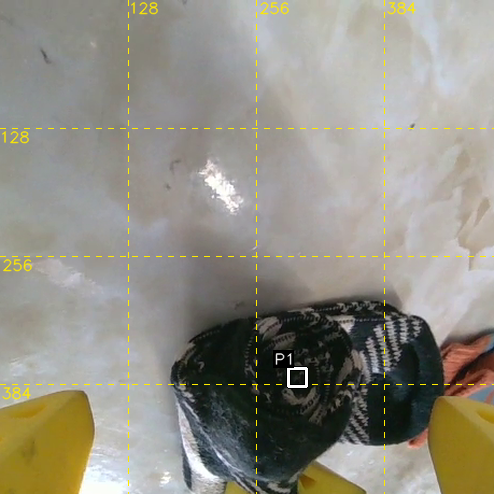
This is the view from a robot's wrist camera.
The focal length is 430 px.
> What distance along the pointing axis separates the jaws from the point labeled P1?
Roughly 0.029 m.
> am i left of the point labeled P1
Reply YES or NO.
YES.
